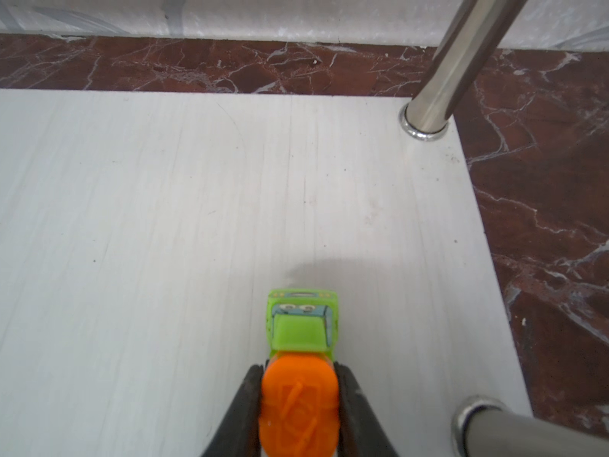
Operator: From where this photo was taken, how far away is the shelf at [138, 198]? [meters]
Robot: 0.141 meters
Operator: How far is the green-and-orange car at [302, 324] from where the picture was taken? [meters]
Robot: 0.085 meters
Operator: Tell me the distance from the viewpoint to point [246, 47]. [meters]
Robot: 0.288 meters
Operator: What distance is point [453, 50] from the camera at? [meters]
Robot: 0.126 meters
